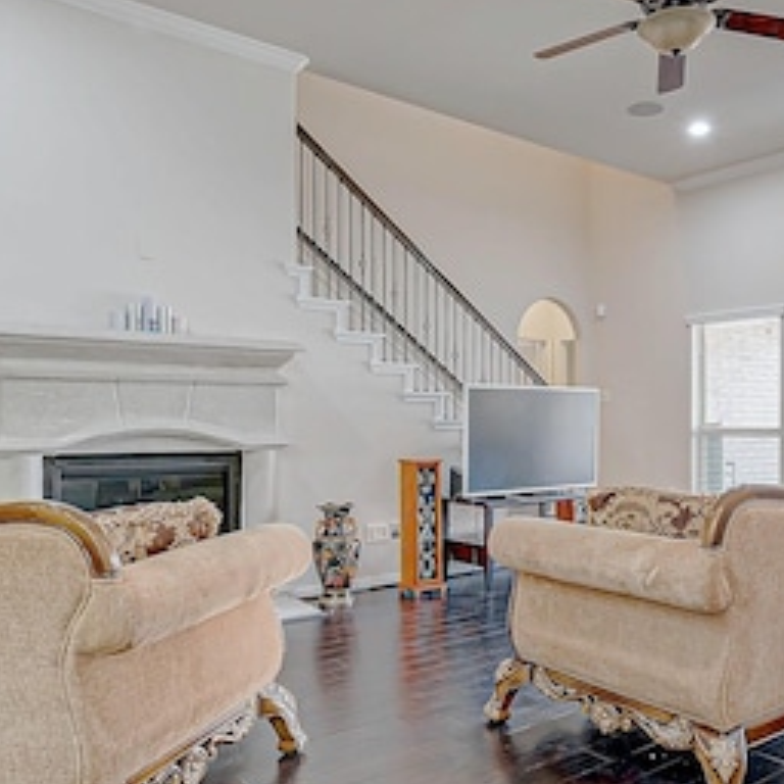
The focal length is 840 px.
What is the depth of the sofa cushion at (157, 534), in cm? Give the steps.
Edge pixels: (105, 537), (221, 513)
Physical size ≈ 34.3 cm
Size in the image = sqrt((221 - 105)^2 + (537 - 513)^2) = 118 px
Depth = focal length * physical size / size in the image = 840 * 34.3 / 118 = 244.2 cm
